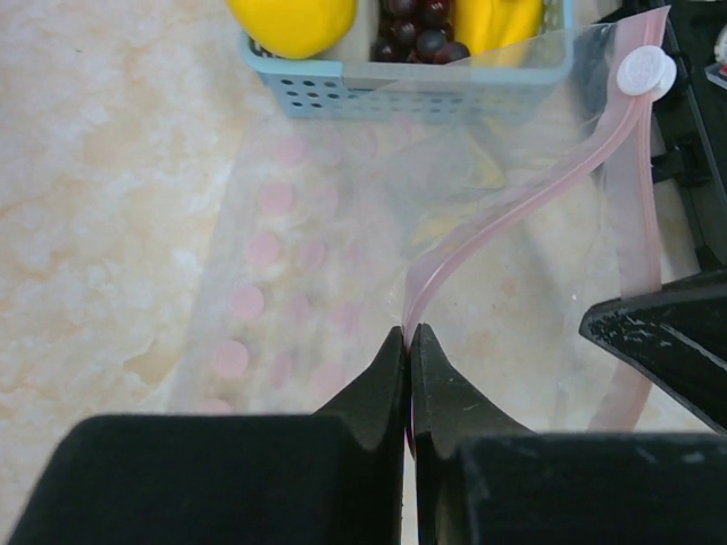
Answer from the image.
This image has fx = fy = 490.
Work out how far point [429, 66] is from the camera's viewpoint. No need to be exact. 30 cm
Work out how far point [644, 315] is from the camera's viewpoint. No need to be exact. 18 cm
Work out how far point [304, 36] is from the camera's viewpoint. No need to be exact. 28 cm
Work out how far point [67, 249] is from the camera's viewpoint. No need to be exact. 39 cm
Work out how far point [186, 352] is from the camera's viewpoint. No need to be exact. 36 cm
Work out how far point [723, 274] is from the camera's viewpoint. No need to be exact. 17 cm
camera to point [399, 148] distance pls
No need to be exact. 38 cm
